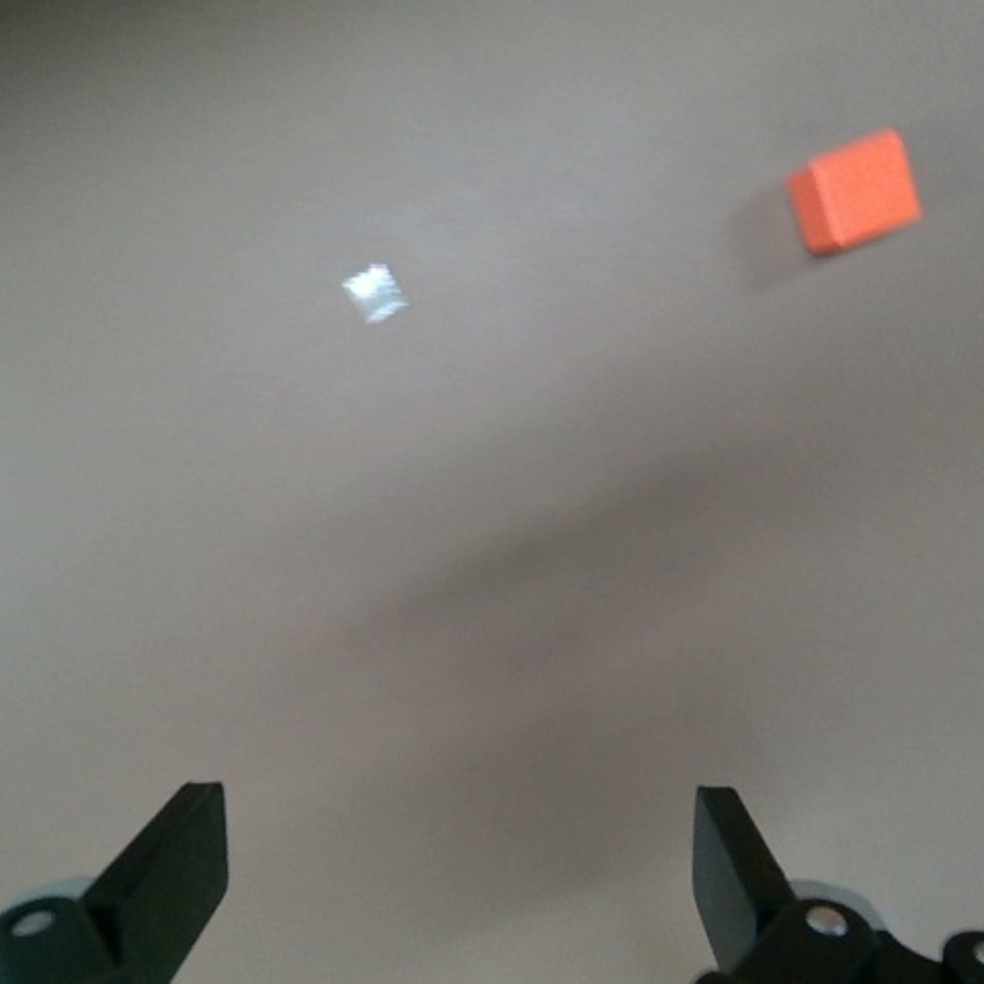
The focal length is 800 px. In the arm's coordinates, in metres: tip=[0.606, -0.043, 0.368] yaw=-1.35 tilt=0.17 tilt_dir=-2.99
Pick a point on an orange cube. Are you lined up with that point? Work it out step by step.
Orange cube: at (851, 193)
Going straight down, the gripper lands at: (505, 449)
Offset right in the picture ≈ 0.200 m
Offset up in the picture ≈ 0.153 m
Picture right, in the arm's axes = (cos(yaw), sin(yaw)) = (cos(-1.35), sin(-1.35)) = (0.219, -0.976)
Picture up, in the arm's axes = (-sin(yaw), cos(yaw)) = (0.976, 0.219)
Move = offset right × picture right + offset up × picture up = 0.200 × (0.219, -0.976) + 0.153 × (0.976, 0.219) = (0.193, -0.162) m
Goal = tip + move = (0.606, -0.043) + (0.193, -0.162) = (0.799, -0.205) m
Distance to move = √(0.193² + (-0.162)²) = 0.252 m
Lined up (within 0.02 m)? 0.252 ≥ 0.02, so no
